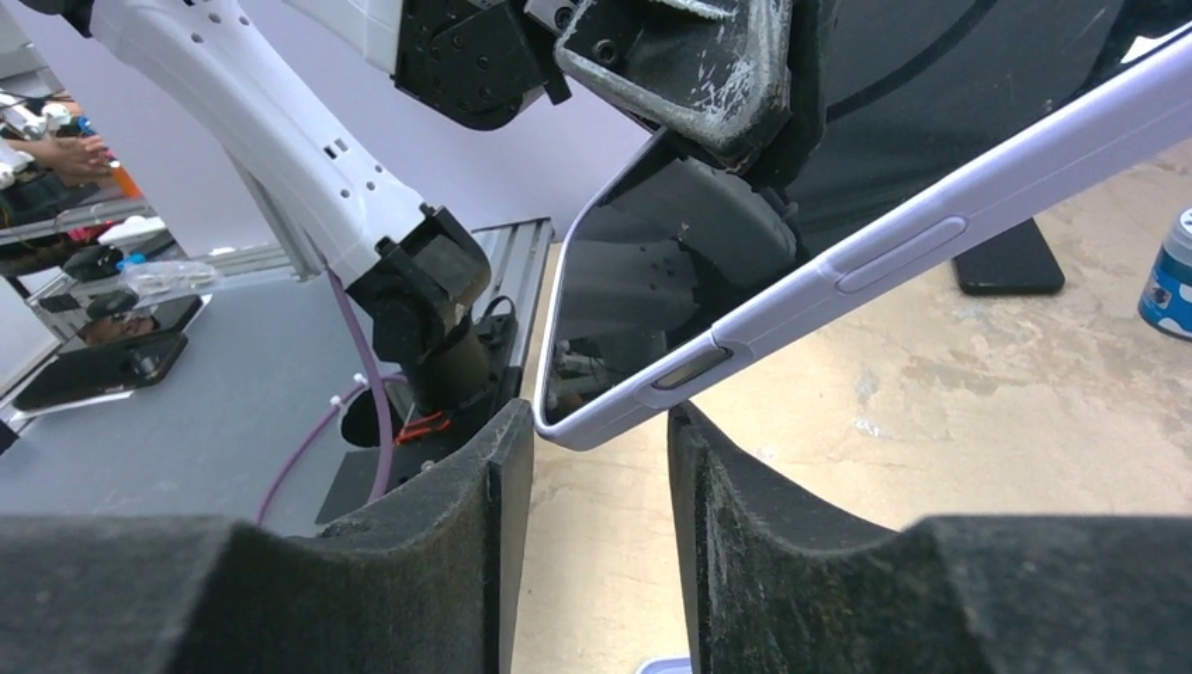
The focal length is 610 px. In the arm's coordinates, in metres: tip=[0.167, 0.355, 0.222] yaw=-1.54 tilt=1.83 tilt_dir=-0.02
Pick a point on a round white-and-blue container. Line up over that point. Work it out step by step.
Round white-and-blue container: at (1160, 294)
Where the gripper would land: (601, 409)
Gap right in the picture ≈ 0.337 m
Gap up in the picture ≈ 0.233 m
Picture right, in the arm's axes = (cos(yaw), sin(yaw)) = (cos(-1.54), sin(-1.54)) = (0.031, -1.000)
Picture up, in the arm's axes = (-sin(yaw), cos(yaw)) = (1.000, 0.031)
Move = gap right · picture right + gap up · picture up = 0.337 · (0.031, -1.000) + 0.233 · (1.000, 0.031) = (0.243, -0.330) m
Target = tip + move = (0.167, 0.355) + (0.243, -0.330) = (0.410, 0.025) m
Distance to move = √(0.243² + (-0.330)²) = 0.410 m
Lined up to begin with (within 0.02 m)? 0.410 ≥ 0.02, so no
